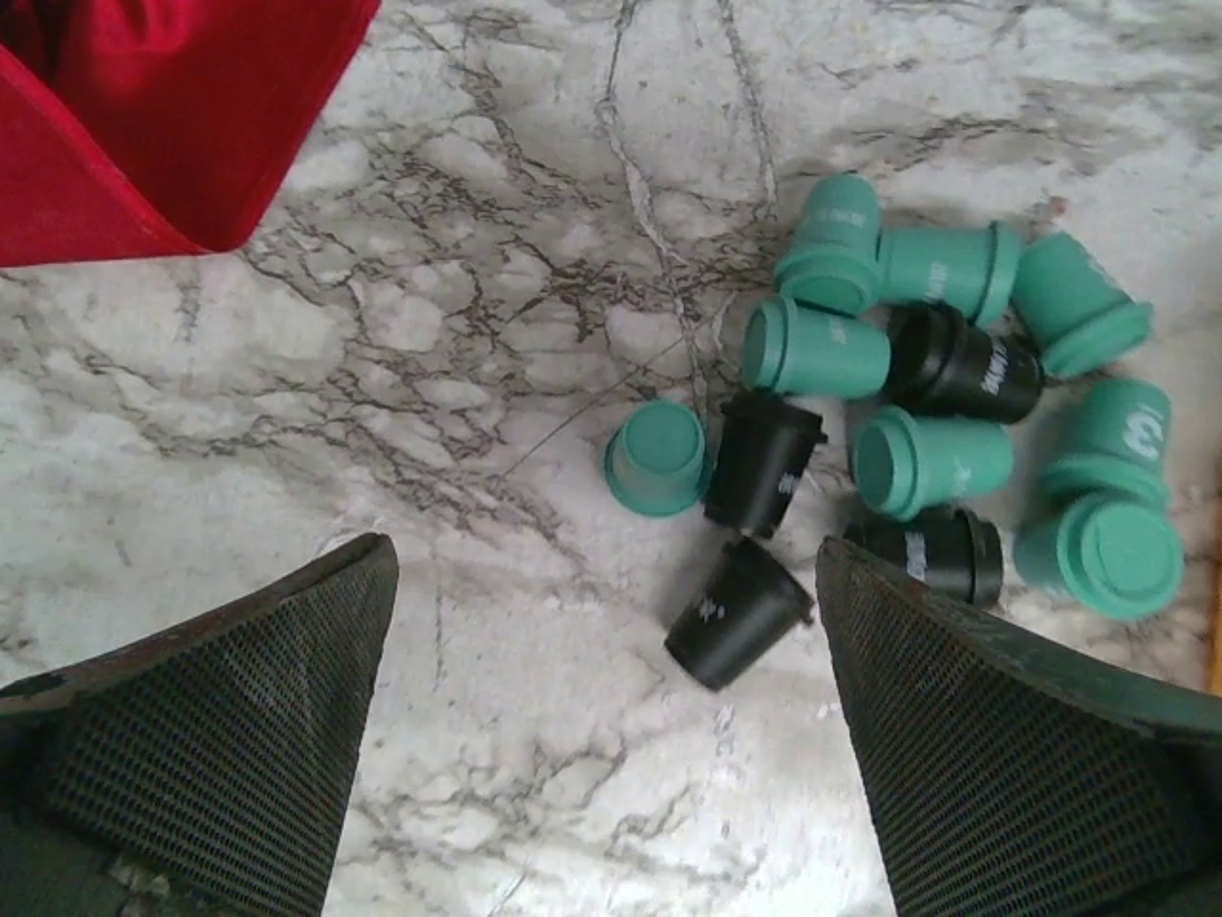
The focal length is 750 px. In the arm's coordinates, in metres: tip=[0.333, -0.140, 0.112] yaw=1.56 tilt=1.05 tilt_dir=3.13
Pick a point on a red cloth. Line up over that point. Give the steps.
Red cloth: pixel (159, 115)
Where the gripper would land: (592, 568)
Error right in the image ≈ -0.165 m
Error up in the image ≈ 0.170 m
Image right, in the arm's axes = (cos(yaw), sin(yaw)) = (cos(1.56), sin(1.56)) = (0.011, 1.000)
Image up, in the arm's axes = (-sin(yaw), cos(yaw)) = (-1.000, 0.011)
Move = error right × image right + error up × image up = -0.165 × (0.011, 1.000) + 0.170 × (-1.000, 0.011) = (-0.172, -0.163) m
Target = tip + move = (0.333, -0.140) + (-0.172, -0.163) = (0.161, -0.303) m
Distance to move = √((-0.172)² + (-0.163)²) = 0.237 m
Lined up before the move (within 0.02 m)? 0.237 ≥ 0.02, so no
